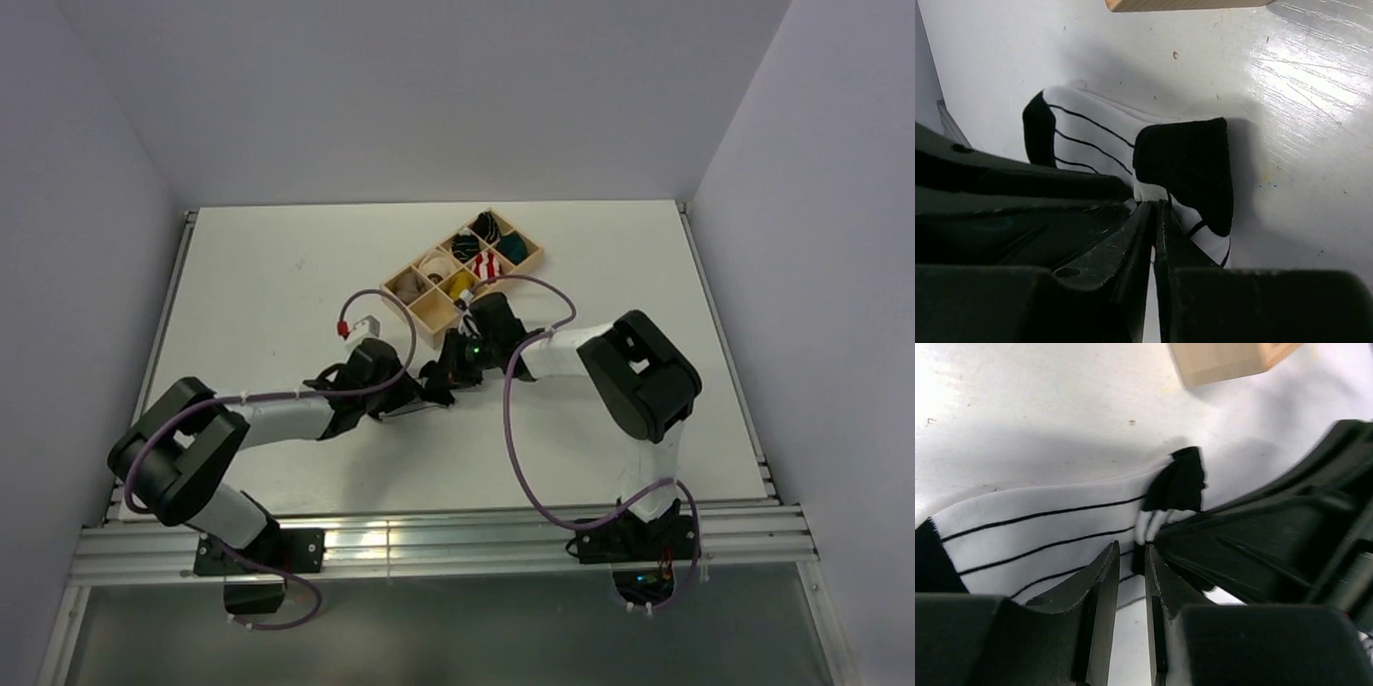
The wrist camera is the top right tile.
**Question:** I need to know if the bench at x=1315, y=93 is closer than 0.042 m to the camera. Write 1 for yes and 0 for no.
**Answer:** 0

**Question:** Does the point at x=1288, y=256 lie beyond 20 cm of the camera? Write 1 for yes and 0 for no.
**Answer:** 0

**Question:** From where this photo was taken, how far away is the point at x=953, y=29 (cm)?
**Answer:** About 38.3 cm.

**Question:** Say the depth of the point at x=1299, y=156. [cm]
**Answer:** About 10.0 cm.

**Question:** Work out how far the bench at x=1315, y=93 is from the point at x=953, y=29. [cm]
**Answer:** About 41.2 cm.

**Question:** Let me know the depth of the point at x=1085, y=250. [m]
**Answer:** About 0.149 m.

